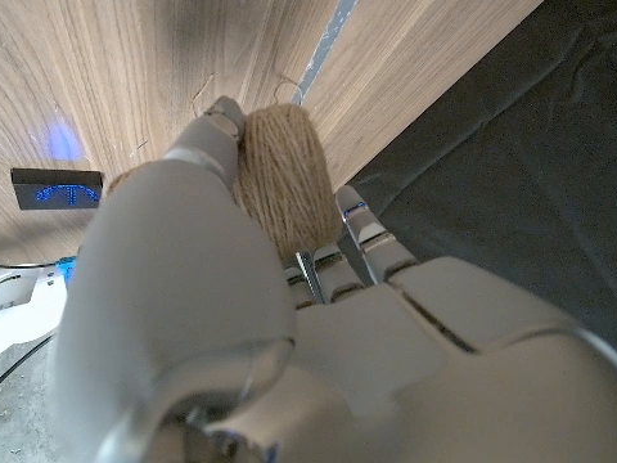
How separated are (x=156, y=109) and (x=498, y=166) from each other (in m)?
0.45

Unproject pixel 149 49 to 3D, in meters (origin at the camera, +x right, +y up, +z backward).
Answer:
(-0.142, 0.149, -0.239)

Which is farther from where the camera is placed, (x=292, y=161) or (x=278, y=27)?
(x=278, y=27)

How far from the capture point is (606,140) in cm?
35.7

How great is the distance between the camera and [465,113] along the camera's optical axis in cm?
47.2

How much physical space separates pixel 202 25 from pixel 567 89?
40.3 centimetres

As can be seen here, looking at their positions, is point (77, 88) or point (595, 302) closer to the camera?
point (77, 88)

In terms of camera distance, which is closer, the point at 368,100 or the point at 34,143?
the point at 34,143

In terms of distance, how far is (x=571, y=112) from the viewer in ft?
1.23

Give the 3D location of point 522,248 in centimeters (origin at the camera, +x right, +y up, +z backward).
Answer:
(28.4, -2.3, -43.8)

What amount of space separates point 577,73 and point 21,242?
2.660 ft

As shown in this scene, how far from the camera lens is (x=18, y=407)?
0.59 metres

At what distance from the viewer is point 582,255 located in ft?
1.27

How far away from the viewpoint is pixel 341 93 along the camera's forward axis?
40.0cm

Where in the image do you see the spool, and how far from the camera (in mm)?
[278,174], 118 mm

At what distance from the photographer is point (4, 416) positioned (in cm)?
57.1

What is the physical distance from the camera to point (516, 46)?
0.41 metres

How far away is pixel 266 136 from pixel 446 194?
1.523 feet
